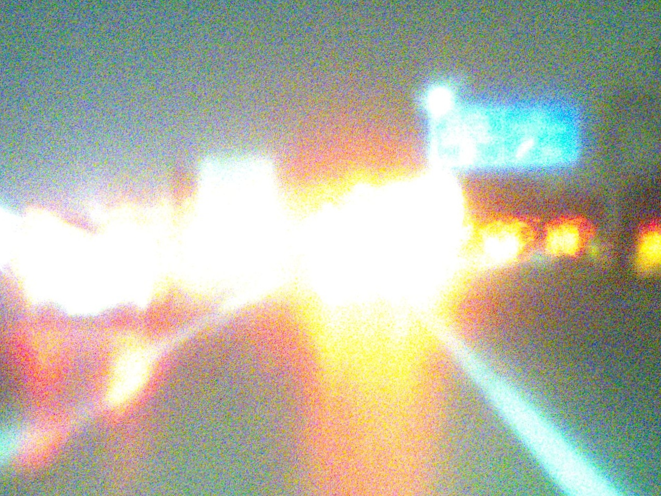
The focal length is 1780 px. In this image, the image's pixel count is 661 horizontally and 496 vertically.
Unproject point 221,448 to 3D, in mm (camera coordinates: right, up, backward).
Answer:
(-755, -1375, -12336)

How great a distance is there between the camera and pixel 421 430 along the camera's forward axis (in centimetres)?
1387

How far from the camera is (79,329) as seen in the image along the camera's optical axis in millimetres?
26905

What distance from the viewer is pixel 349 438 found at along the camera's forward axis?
509 inches

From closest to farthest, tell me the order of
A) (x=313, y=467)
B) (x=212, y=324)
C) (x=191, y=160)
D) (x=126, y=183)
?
1. (x=313, y=467)
2. (x=212, y=324)
3. (x=191, y=160)
4. (x=126, y=183)

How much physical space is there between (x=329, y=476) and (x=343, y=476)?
4.0 inches

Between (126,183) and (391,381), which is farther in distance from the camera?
(126,183)

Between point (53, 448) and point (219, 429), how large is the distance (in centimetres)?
177

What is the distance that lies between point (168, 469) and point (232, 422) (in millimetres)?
2919

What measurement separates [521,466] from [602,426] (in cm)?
221

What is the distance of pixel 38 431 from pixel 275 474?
261 cm

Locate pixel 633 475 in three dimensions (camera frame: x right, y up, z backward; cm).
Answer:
(180, -134, -1058)

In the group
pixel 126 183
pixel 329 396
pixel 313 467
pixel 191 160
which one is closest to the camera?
pixel 313 467

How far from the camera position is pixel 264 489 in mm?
10438

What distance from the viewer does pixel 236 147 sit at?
191ft

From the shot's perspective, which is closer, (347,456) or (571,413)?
(347,456)

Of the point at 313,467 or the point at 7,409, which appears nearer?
the point at 313,467

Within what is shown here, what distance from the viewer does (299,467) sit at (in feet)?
38.0

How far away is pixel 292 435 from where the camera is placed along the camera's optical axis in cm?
1336

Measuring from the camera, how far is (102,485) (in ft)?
34.0

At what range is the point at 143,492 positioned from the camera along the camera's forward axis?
10.2 meters

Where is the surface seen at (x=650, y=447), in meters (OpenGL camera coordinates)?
(2.27, -1.41, -12.60)

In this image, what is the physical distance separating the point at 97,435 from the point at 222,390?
13.2 feet
